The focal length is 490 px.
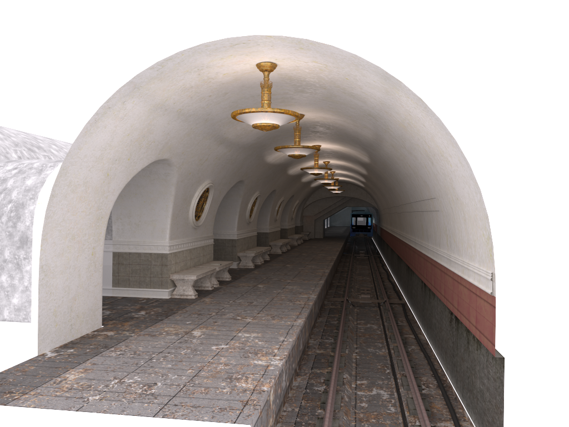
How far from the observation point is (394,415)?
740 cm

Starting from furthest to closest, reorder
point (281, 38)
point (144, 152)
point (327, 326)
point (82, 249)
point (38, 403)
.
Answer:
1. point (327, 326)
2. point (144, 152)
3. point (82, 249)
4. point (281, 38)
5. point (38, 403)

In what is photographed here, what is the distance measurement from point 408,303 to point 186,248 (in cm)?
786

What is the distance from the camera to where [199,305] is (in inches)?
389

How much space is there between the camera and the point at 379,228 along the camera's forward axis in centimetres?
3693

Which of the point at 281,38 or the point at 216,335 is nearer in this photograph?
the point at 281,38

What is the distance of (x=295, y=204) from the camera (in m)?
29.6

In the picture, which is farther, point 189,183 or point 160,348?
point 189,183

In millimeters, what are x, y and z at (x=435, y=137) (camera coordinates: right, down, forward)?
(1954, -979, 6358)

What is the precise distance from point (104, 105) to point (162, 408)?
12.4 ft

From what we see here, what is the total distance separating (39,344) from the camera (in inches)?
252

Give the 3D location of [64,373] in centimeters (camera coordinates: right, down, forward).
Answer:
(-254, 184, 567)

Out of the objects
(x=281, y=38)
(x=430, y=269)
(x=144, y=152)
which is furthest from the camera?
(x=430, y=269)

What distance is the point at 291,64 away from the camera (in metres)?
7.04

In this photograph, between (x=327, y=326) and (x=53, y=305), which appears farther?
(x=327, y=326)

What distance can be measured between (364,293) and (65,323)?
38.4ft

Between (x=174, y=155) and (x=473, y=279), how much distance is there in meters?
5.73

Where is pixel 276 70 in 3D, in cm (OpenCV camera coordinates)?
(-12, -214, 738)

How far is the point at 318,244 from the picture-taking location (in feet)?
97.5

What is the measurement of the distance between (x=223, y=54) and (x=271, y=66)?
79 centimetres

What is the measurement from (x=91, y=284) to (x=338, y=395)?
418 cm

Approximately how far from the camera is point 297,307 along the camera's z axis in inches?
387

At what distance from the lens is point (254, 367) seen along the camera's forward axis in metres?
5.97
